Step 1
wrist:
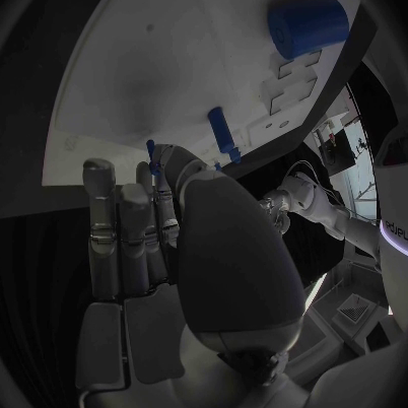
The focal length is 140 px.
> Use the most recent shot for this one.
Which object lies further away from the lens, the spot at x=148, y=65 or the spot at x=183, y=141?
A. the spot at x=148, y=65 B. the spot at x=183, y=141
B.
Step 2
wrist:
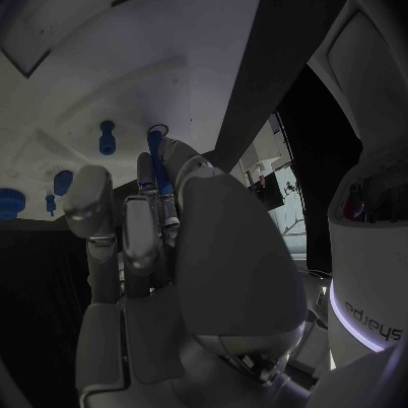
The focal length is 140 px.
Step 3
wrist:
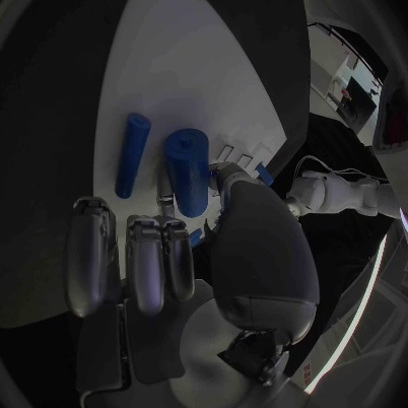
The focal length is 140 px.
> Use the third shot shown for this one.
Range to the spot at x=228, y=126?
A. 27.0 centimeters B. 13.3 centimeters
B.
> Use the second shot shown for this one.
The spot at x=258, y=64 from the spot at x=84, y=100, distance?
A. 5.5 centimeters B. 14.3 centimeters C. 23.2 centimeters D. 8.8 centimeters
B.
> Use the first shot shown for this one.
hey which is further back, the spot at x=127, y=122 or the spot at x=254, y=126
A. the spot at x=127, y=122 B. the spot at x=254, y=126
B.
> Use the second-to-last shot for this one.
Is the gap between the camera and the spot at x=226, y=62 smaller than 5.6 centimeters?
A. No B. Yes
A.
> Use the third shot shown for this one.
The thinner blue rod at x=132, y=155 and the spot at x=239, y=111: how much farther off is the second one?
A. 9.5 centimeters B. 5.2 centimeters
B.
